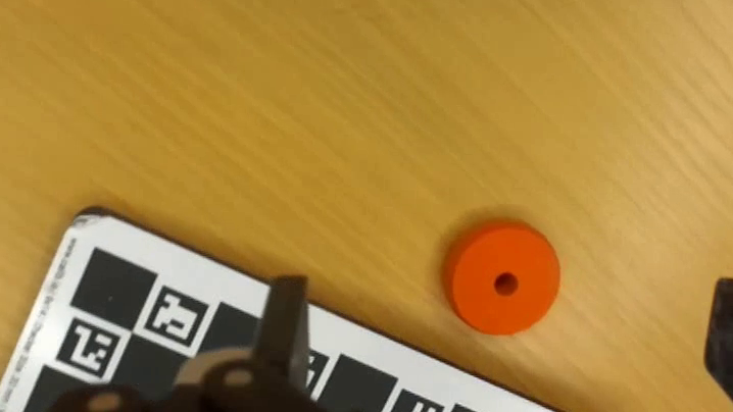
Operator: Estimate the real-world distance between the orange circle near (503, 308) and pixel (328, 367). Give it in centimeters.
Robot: 5.7 cm
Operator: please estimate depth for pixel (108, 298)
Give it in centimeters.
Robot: 22.0 cm
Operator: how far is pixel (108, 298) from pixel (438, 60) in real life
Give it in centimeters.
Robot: 12.0 cm
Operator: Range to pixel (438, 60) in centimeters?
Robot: 22.4 cm
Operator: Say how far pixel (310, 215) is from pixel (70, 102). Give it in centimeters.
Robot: 7.7 cm
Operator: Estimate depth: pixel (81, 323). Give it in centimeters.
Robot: 22.1 cm
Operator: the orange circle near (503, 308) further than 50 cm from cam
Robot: no
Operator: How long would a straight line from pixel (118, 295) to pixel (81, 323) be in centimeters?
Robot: 1.4 cm
